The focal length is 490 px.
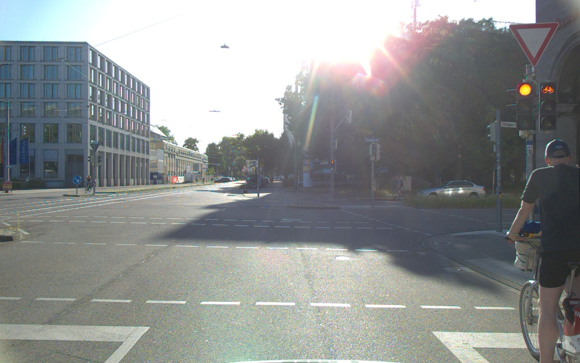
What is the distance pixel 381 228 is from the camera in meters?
16.2

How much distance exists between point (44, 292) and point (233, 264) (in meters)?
3.23

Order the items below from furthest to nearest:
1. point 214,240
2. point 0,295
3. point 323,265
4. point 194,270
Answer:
point 214,240, point 323,265, point 194,270, point 0,295

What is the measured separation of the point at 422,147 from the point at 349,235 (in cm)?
3110

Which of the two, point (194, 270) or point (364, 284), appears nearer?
point (364, 284)

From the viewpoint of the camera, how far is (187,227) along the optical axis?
15285 mm

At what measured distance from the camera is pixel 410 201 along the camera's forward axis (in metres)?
25.4

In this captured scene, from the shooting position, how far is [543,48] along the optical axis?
8598mm

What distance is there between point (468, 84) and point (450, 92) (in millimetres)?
2405

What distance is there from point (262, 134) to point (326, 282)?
227 feet

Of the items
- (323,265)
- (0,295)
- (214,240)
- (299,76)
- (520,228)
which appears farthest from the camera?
(299,76)

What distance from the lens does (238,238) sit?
12.9 meters

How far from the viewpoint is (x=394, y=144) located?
47.3 metres

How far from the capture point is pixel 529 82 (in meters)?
8.47

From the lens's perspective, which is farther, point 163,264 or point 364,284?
point 163,264

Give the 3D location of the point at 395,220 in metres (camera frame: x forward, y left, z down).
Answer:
(18.79, -3.89, 1.53)

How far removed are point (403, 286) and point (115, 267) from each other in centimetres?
484

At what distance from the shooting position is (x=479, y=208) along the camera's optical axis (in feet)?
78.4

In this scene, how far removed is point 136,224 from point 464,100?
39.1 meters

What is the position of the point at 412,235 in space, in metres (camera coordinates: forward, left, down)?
(14.34, -3.45, 1.59)

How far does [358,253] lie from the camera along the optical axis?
10798 millimetres

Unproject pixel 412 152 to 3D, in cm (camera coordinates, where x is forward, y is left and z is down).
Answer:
(4376, -1056, -223)

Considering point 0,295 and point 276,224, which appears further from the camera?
point 276,224
